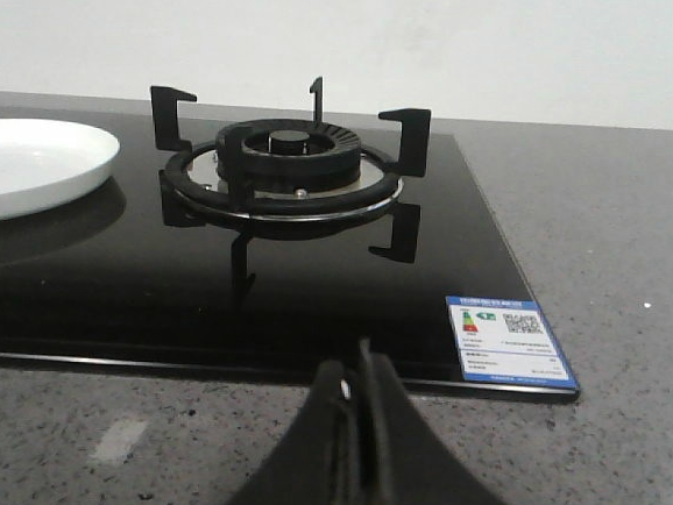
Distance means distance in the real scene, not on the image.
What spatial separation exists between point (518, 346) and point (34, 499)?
0.639 feet

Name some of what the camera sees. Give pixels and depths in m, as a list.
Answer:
- blue energy label (510, 340): 0.262 m

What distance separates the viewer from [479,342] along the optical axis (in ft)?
0.852

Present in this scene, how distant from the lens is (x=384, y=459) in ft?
0.248

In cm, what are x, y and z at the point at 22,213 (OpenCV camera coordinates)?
(-18.7, -2.3, 34.7)

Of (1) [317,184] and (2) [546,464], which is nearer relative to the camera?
(2) [546,464]

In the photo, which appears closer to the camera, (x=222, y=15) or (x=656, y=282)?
(x=656, y=282)

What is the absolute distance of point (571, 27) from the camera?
0.641 meters

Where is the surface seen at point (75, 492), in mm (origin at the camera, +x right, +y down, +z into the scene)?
(-83, 77, 186)

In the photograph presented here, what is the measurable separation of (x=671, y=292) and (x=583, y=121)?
0.425 metres

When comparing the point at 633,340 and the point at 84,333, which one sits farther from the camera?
the point at 633,340

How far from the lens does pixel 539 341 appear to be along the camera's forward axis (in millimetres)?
262

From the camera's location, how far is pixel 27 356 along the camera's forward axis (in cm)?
23.9

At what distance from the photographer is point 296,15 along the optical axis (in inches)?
25.53

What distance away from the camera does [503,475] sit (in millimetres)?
200

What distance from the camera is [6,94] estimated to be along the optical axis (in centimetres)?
68.3

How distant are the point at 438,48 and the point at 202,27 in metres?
0.272

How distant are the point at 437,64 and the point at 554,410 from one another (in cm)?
52.2
